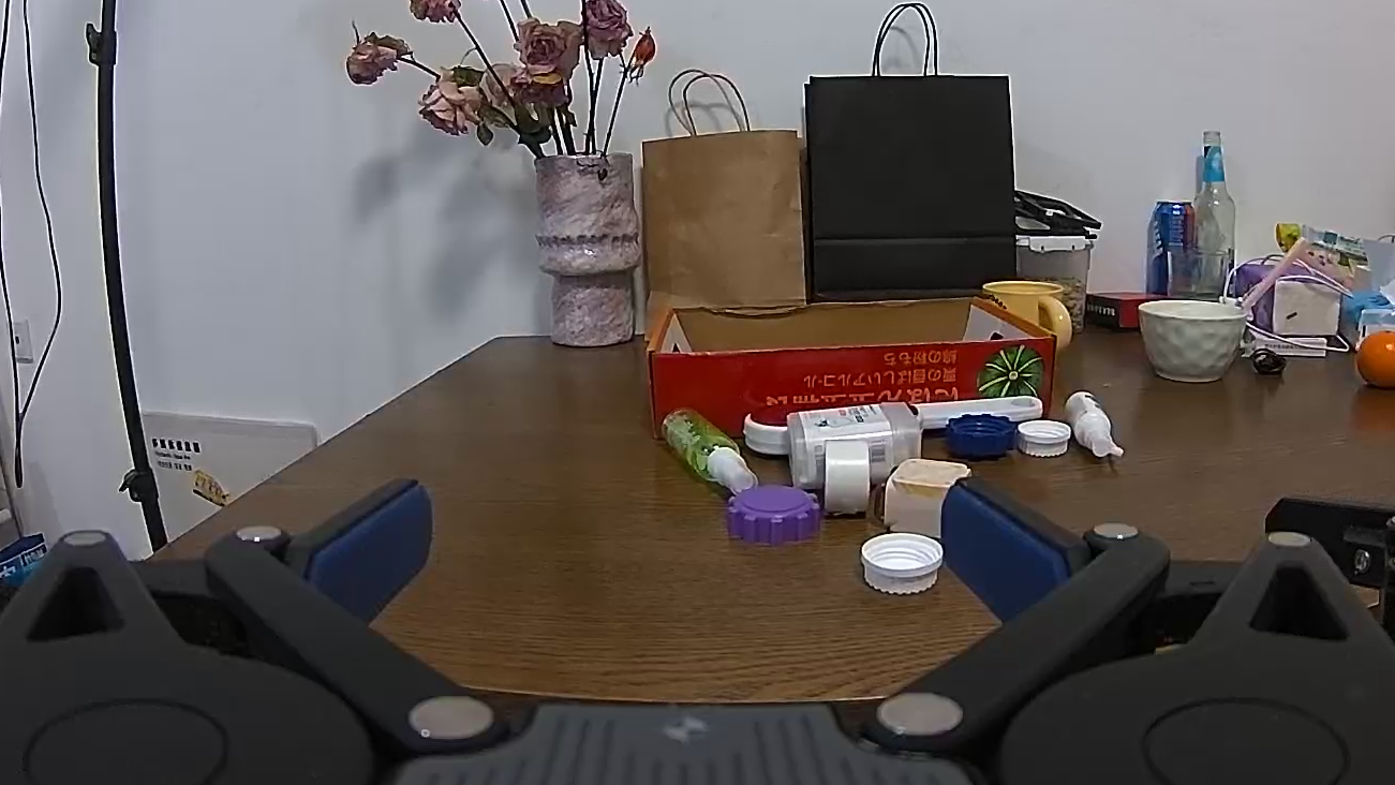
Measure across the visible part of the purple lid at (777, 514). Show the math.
Real size ≈ 5.3 cm
Endpoints: (727, 514), (820, 514)
Apparent size = 820 - 727 = 93 px
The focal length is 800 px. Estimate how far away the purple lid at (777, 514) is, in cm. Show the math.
Distance = focal length * real size / apparent size = 800 * 5.3 / 93 = 45.6 cm
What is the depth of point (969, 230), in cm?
91.8
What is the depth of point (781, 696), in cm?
28.6
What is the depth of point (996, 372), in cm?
59.6
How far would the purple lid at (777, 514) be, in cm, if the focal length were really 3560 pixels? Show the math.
Distance = focal length * real size / apparent size = 3560 * 5.3 / 93 = 202.9 cm
